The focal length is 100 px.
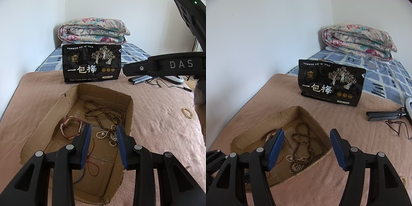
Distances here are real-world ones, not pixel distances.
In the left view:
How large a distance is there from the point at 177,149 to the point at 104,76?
37.1 centimetres

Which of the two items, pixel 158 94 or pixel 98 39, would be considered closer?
pixel 158 94

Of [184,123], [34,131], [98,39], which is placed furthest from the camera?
[98,39]

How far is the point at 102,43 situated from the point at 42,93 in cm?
89.9

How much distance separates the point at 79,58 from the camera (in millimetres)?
347

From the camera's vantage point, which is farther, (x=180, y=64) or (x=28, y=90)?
(x=28, y=90)

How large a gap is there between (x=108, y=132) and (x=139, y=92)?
230 millimetres

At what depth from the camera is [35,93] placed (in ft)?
1.08

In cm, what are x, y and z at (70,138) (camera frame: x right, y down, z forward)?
(-7.4, 8.1, 21.5)

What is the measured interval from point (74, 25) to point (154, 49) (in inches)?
55.23

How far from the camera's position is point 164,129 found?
0.873 feet

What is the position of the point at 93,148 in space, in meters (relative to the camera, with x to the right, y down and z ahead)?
(-0.022, 0.101, 0.211)

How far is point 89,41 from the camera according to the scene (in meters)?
0.90

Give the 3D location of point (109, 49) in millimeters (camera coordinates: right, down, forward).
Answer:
(23, -205, 359)

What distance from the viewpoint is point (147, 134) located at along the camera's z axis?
9.87 inches

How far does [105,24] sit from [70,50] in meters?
0.74

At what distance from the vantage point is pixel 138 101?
1.130ft

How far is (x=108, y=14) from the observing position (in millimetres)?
1036

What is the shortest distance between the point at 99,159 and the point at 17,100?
13.81 inches

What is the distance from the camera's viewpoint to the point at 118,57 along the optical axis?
1.276ft

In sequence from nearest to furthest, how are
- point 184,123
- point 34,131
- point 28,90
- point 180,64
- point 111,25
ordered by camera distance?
point 180,64, point 34,131, point 184,123, point 28,90, point 111,25

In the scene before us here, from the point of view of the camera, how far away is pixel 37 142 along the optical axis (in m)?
0.17

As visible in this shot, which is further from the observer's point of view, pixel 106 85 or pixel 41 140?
pixel 106 85
